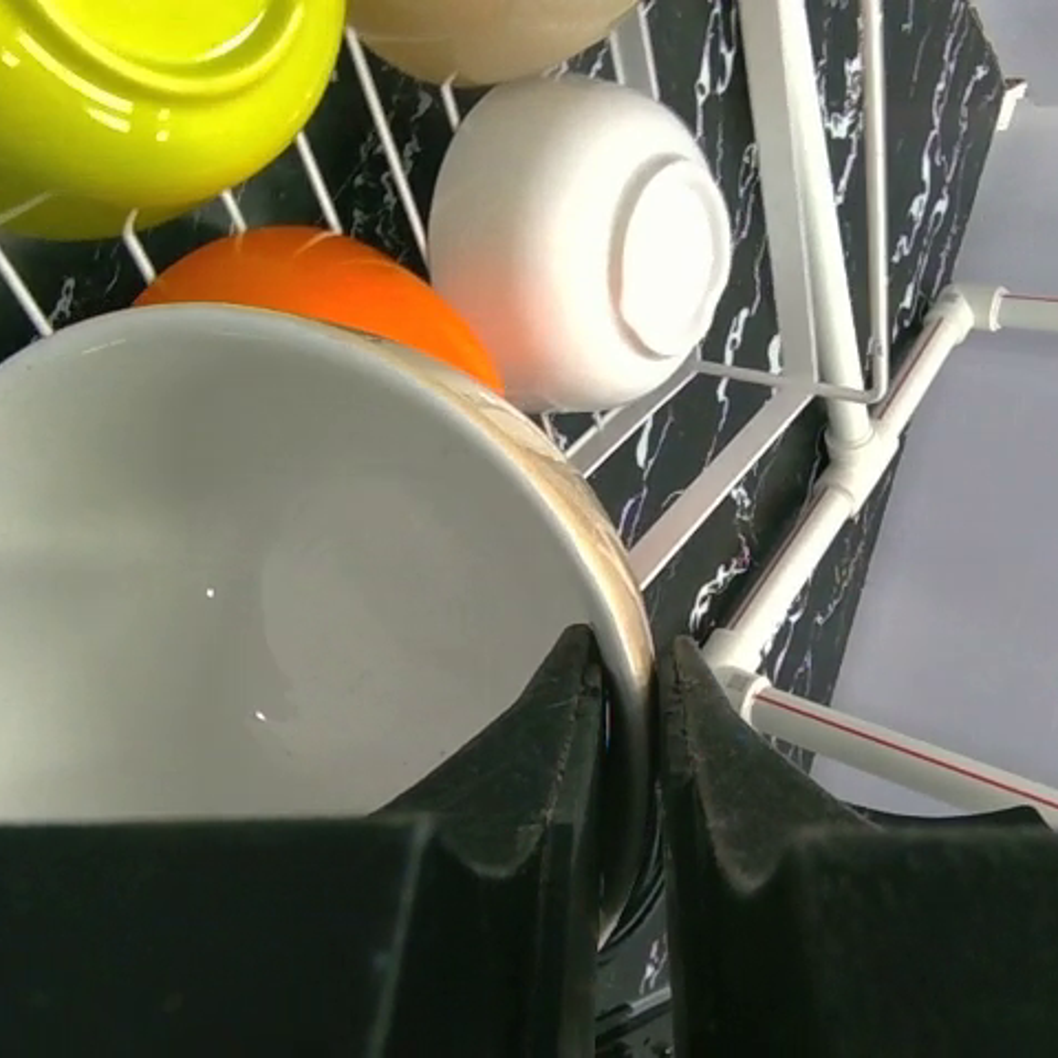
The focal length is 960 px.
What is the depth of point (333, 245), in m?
0.232
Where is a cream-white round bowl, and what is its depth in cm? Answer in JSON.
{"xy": [252, 556], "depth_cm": 18.7}
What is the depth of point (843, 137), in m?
0.559
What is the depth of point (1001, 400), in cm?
79.0
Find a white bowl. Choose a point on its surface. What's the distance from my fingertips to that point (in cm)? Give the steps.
Where the fingertips would meet: pixel (631, 652), depth ≈ 14.9 cm
White bowl: pixel (583, 247), depth ≈ 26.8 cm
Ahead = object depth - fingertip depth = 26.8 - 14.9 = 11.9 cm
Right of the fingertips ≈ -1.6 cm
Down from the fingertips ≈ -10.0 cm
Straight-line distance = sqrt(ahead^2 + right^2 + down^2) = sqrt(11.9^2 + (-1.6)^2 + (-10.0)^2) = 15.6 cm
